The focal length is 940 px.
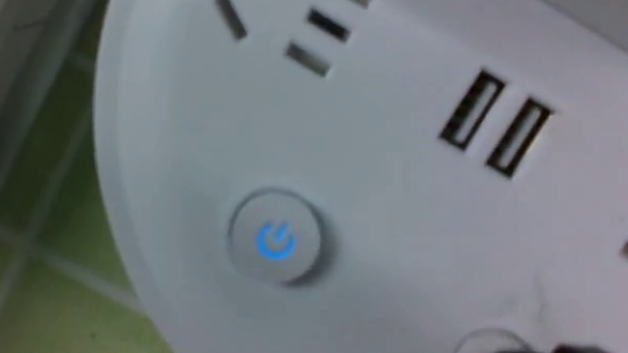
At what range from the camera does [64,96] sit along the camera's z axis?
0.19m

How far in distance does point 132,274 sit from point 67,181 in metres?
0.04

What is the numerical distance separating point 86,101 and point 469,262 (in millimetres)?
81

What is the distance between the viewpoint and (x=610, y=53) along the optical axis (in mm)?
155

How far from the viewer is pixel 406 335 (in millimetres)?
161

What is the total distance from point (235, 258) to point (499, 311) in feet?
0.15

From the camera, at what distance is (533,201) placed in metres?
0.16

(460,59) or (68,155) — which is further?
(68,155)

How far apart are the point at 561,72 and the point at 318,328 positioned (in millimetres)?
57

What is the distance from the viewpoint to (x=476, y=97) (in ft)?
0.51

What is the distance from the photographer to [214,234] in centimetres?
15.8

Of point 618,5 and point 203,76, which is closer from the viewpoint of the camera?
point 618,5

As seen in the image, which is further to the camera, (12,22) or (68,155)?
(68,155)

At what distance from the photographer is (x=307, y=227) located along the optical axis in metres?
0.16

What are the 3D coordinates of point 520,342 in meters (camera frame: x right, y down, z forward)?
(0.034, 0.027, 0.160)

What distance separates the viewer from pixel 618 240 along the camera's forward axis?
0.16m

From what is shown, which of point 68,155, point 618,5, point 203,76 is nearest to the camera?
point 618,5

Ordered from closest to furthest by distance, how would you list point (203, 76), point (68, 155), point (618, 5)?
point (618, 5)
point (203, 76)
point (68, 155)

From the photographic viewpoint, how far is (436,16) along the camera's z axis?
15.3 cm

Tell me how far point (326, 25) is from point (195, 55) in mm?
22

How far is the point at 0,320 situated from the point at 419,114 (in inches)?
3.88

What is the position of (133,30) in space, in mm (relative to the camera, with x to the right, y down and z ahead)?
(-30, -24, 154)

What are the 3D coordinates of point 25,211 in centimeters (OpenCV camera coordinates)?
(-5.9, 0.7, 18.8)
